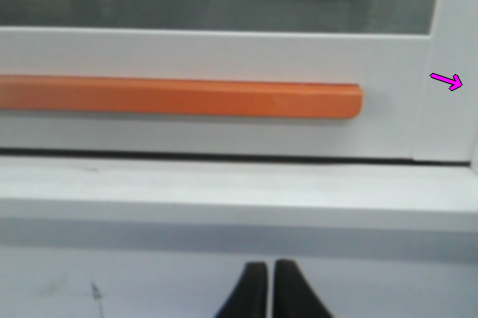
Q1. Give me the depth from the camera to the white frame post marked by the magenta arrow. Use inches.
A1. roughly 13.3 in

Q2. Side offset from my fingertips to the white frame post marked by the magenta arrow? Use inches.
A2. right: 6.1 in

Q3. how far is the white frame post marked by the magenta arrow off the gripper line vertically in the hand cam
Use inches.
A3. up: 1.1 in

